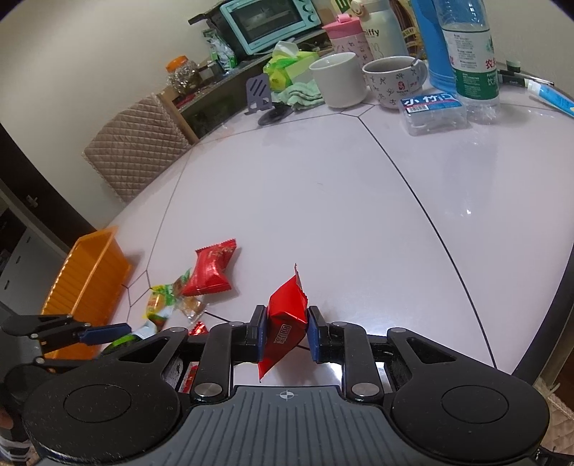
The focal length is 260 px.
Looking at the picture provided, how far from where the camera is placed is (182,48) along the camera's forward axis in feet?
3.32

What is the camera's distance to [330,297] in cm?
21.4

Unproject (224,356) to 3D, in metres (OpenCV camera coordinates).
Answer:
(-0.018, 0.031, 0.072)

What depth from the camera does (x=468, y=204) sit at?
203 millimetres

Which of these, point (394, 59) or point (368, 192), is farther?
point (394, 59)

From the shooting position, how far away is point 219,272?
0.25m

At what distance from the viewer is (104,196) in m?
1.23

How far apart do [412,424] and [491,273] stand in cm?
17.7

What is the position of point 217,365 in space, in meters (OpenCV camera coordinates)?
(-0.019, 0.032, 0.067)

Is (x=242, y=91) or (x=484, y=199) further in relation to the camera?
(x=242, y=91)

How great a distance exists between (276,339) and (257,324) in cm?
3.2

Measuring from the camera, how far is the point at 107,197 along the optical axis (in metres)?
1.24

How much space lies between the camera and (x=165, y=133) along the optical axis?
103.4 cm

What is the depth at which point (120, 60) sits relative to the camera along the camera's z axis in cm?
88.9

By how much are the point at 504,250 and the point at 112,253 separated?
481 millimetres

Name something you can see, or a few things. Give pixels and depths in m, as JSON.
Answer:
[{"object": "red packet", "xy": [287, 319], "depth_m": 0.125}]

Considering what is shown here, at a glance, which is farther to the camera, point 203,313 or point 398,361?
point 203,313

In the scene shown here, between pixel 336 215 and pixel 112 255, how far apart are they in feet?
1.09
